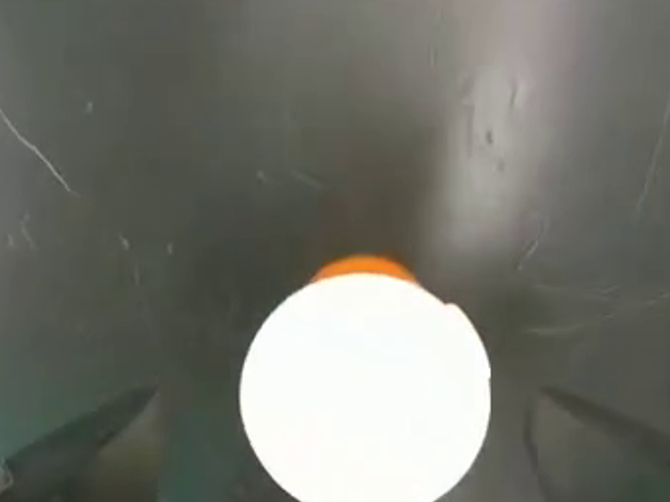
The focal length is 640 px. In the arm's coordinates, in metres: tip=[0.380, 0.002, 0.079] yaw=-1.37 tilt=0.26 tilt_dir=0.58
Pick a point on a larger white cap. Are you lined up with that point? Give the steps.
Larger white cap: pixel (367, 390)
Spot straight below the gripper: (350, 410)
Error right in the image ~ 0.003 m
Error up in the image ~ 0.005 m
Image right, in the arm's axes = (cos(yaw), sin(yaw)) = (cos(-1.37), sin(-1.37)) = (0.199, -0.980)
Image up, in the arm's axes = (-sin(yaw), cos(yaw)) = (0.980, 0.199)
Move = error right * image right + error up * image up = 0.003 * (0.199, -0.980) + 0.005 * (0.980, 0.199) = (0.005, -0.002) m
Goal = tip + move = (0.380, 0.002) + (0.005, -0.002) = (0.385, 0.000) m
Distance to move = sqrt(0.005**2 + (-0.002)**2) = 0.005 m
Lined up (within 0.02 m)? 0.005 < 0.02, so yes
